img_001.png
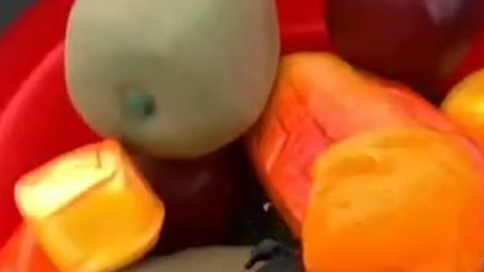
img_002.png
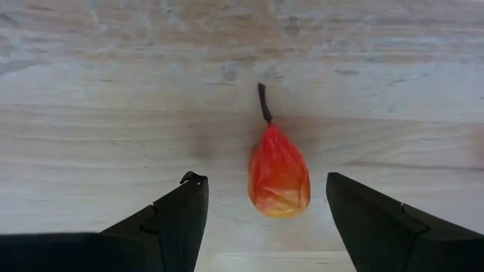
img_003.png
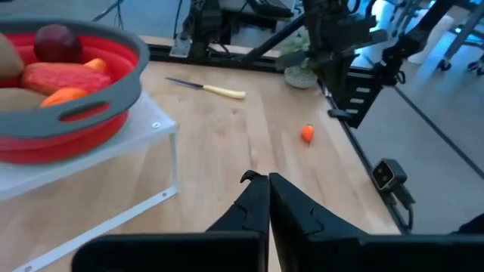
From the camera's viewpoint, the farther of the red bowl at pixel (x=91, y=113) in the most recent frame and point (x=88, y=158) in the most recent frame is point (x=88, y=158) in the most recent frame.
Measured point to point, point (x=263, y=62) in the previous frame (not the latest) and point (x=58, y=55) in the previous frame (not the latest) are 7.3 cm apart.
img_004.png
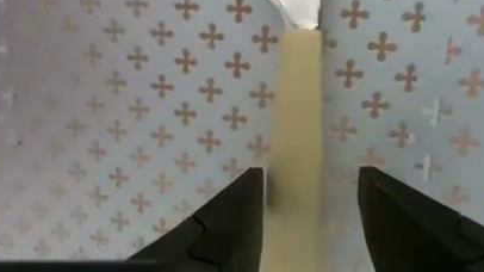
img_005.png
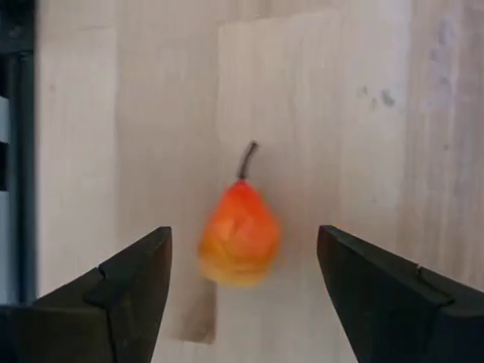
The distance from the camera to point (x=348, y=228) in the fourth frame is 11.5 cm.
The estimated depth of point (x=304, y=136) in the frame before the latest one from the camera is 10.6 cm.
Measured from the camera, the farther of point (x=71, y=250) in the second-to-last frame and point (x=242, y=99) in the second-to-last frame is point (x=71, y=250) in the second-to-last frame.
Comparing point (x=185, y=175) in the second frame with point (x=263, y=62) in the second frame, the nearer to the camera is point (x=263, y=62) in the second frame.
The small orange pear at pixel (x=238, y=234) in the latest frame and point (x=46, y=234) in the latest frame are 10.3 cm apart.
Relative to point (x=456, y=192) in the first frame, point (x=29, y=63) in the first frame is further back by 7.4 cm.
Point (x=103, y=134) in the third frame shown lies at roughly 23.8 cm from the camera.
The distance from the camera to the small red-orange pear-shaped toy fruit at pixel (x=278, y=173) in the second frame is 9.1 cm.
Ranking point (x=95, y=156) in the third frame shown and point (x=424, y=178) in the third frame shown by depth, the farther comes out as point (x=424, y=178) in the third frame shown.
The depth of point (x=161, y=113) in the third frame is 30.7 cm.
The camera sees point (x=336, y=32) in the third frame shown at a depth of 36.8 cm.
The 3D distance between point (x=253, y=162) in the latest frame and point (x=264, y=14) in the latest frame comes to 5.9 cm.
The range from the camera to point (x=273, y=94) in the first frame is 15.3 cm.
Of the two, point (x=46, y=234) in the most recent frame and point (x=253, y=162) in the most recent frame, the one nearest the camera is point (x=253, y=162) in the most recent frame.
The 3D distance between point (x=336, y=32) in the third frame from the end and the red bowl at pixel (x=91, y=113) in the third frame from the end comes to 34.6 cm.
